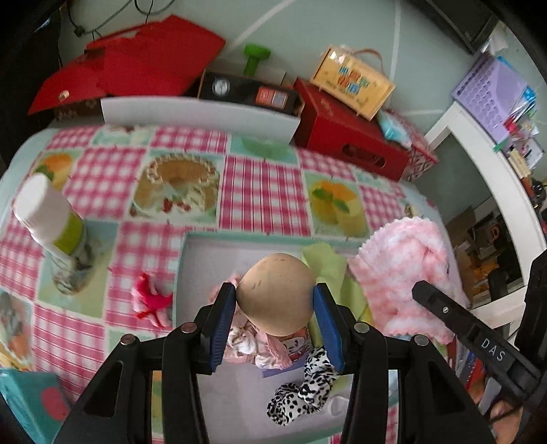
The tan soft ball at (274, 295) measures 2in across.
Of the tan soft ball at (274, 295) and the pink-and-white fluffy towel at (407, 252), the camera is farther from the pink-and-white fluffy towel.
